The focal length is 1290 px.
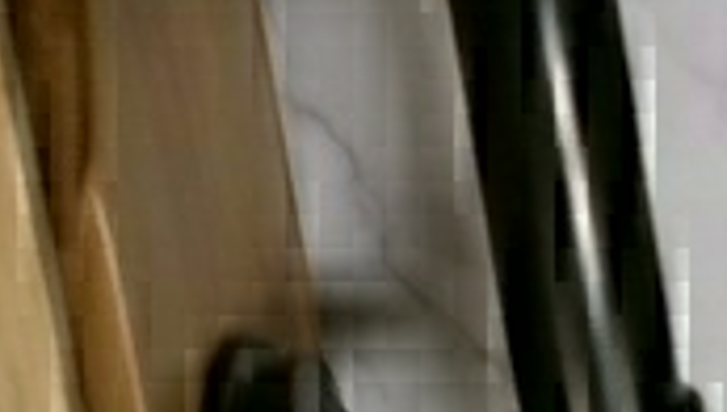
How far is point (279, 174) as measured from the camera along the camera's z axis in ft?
0.791

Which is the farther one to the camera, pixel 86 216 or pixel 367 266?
pixel 367 266

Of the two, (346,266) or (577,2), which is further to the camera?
(346,266)

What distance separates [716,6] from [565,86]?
0.104 meters

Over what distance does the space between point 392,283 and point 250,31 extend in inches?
2.25

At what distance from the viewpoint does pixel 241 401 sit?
0.169 meters

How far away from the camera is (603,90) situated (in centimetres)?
14.6

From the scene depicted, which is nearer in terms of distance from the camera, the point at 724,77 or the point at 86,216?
the point at 86,216

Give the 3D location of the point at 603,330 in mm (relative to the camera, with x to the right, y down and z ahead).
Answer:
(28, 14, 150)

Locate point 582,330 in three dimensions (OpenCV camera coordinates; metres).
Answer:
(0.025, 0.014, 0.150)

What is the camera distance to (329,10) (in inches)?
9.71

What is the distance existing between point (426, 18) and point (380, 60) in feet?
0.040

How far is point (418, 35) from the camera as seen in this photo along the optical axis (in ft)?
0.806

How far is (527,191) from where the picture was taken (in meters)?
0.149

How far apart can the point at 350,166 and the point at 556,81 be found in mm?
110

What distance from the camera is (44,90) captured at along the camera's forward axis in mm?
128

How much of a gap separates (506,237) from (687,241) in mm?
104

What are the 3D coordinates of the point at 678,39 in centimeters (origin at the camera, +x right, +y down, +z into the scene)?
(5.9, -3.1, 23.9)

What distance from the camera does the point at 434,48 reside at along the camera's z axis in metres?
0.246

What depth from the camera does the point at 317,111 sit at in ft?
0.822

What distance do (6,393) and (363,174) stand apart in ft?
0.433
